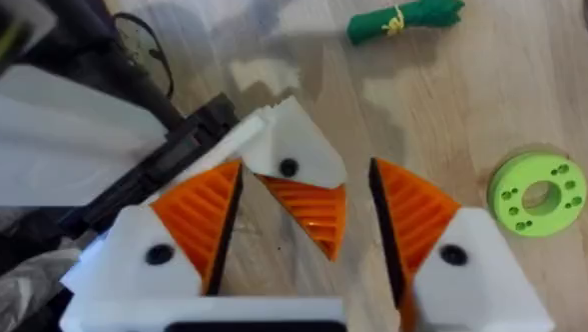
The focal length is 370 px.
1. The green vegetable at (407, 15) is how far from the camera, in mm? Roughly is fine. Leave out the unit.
313
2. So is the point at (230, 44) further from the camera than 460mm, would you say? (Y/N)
N.
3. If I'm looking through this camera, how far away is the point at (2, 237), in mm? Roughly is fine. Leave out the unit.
1318
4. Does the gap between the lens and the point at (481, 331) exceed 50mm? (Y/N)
Y.
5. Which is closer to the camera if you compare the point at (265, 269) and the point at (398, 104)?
point at (398, 104)
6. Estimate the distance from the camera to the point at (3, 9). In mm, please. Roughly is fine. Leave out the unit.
107
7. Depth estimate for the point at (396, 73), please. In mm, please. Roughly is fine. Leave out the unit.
348
